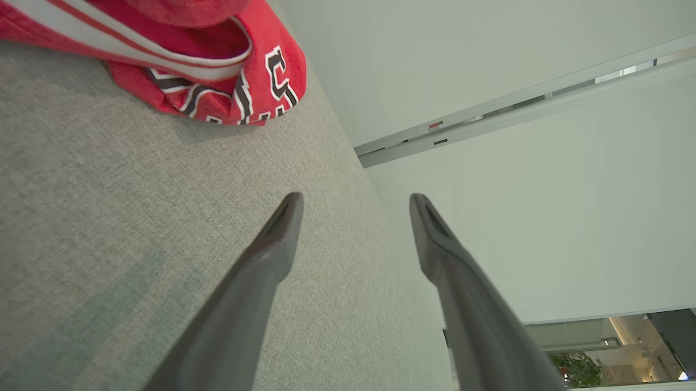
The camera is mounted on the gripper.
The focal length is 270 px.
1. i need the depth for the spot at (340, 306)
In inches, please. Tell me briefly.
The camera sees the spot at (340, 306) at a depth of 10 inches.
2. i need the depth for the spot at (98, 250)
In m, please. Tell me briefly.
Along the camera's viewing axis, the spot at (98, 250) is 0.11 meters out.
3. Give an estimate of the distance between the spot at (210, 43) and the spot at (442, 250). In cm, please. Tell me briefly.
Between the spot at (210, 43) and the spot at (442, 250), the distance is 15 centimeters.
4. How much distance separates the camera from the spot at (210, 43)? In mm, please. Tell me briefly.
Seen from the camera, the spot at (210, 43) lies at a depth of 135 millimeters.
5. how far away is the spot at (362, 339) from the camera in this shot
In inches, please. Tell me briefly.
The camera is separated from the spot at (362, 339) by 11 inches.
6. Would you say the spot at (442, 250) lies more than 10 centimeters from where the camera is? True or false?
false
